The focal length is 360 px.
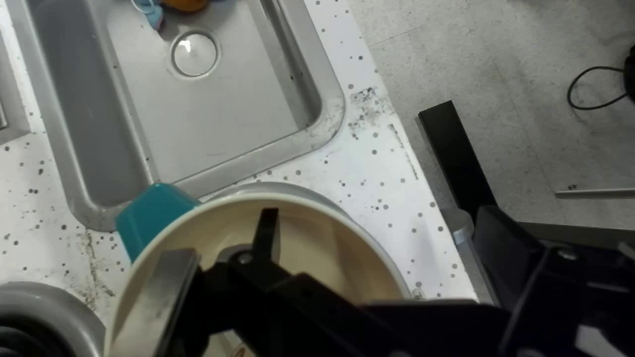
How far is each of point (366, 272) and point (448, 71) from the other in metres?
0.773

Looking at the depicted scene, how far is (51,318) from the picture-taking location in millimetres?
216

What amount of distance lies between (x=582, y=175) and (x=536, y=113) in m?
0.165

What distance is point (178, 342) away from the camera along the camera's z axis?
3.23 inches

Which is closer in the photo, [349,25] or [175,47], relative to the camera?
[349,25]

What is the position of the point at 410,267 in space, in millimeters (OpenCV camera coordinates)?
(53, 50, 204)

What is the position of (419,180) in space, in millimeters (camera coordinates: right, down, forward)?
(60, 1, 211)

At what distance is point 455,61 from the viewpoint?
2.702 ft

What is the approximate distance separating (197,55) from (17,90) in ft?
0.391

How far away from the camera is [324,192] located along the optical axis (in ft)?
0.707

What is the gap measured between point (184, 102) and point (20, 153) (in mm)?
111

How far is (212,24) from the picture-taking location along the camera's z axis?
0.290m

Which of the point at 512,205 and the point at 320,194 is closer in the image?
the point at 320,194

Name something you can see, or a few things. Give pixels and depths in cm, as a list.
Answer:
- inset metal sink (248,163): 22.1 cm

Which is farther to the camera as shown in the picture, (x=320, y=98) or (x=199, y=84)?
(x=199, y=84)

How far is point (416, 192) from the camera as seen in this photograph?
21.0cm

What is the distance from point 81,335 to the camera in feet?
0.700

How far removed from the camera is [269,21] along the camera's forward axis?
0.939ft
